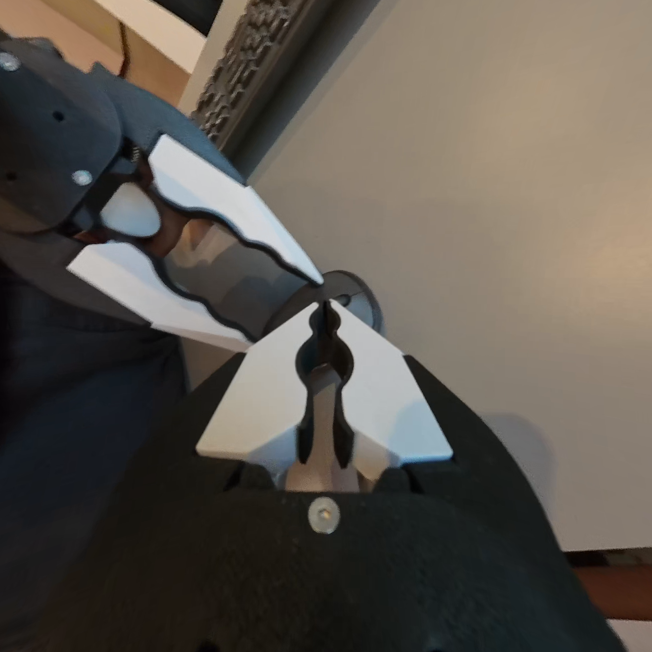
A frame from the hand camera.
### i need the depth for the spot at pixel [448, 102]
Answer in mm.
Roughly 152 mm.

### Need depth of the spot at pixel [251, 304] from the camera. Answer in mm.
Roughly 260 mm.

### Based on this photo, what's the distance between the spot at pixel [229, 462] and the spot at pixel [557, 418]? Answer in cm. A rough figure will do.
Roughly 13 cm.

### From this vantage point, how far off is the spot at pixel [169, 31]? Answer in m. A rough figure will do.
Roughly 1.86 m.

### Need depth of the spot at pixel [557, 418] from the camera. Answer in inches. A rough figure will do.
Roughly 4 in.

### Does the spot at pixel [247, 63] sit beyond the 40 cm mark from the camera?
No.

